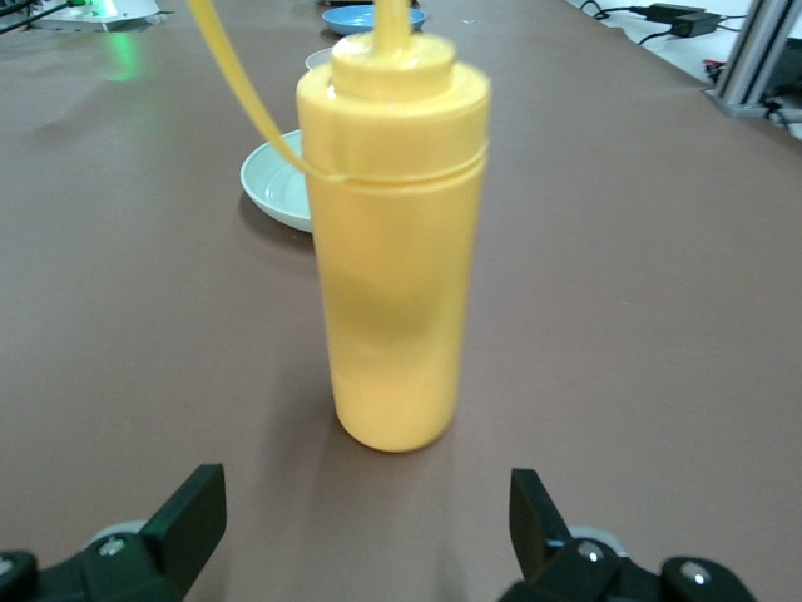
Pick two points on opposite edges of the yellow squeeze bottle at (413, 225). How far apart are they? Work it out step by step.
Actual size ≈ 5.5 cm
Endpoints: (313, 225), (475, 225)
Apparent size = 475 - 313 = 162 px
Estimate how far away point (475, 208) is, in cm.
16.6
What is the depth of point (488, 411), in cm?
25.6
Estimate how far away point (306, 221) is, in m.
0.355
